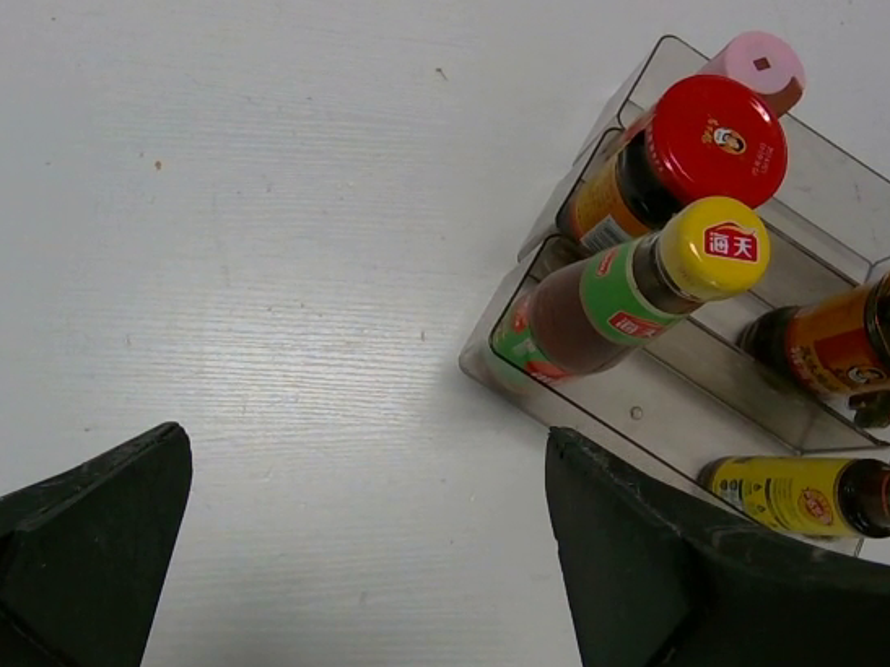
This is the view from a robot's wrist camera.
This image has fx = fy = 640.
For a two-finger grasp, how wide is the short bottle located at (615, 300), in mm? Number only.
39
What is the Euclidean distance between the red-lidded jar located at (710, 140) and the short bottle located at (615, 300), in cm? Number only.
10
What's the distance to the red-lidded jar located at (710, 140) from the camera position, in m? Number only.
0.28
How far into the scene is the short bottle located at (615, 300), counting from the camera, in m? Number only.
0.24
